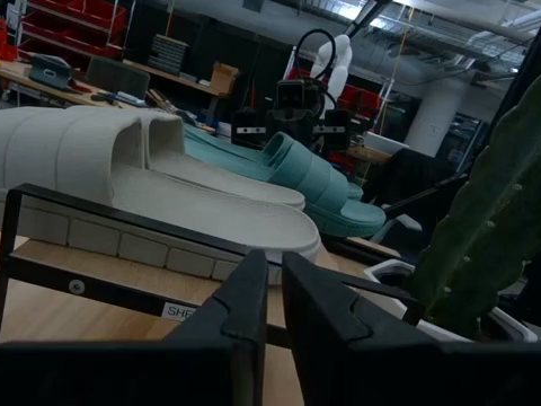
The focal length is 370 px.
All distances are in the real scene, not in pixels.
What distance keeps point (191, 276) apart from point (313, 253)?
73 mm

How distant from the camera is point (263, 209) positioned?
24.6cm

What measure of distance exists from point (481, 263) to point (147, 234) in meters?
0.253

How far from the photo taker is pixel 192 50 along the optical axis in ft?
12.820

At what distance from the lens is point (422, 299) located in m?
0.324

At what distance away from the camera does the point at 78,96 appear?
2.638 meters

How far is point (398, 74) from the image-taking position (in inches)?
168.93

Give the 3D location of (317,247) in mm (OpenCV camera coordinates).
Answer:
(28, 27, 223)

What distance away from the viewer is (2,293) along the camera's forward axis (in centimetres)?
16.0

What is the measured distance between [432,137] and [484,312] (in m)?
4.452

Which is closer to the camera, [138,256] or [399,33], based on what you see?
[138,256]

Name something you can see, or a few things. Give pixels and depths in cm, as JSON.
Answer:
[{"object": "slides", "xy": [80, 169], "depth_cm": 16.5}]

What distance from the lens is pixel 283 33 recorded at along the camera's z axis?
13.517ft

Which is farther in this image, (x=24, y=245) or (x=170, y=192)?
(x=170, y=192)

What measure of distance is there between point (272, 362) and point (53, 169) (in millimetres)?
297

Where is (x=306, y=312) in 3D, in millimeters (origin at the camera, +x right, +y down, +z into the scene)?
(8, 24, 80)

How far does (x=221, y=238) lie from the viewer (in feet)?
0.632

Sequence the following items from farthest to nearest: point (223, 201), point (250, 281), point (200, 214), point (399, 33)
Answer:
point (399, 33)
point (223, 201)
point (200, 214)
point (250, 281)
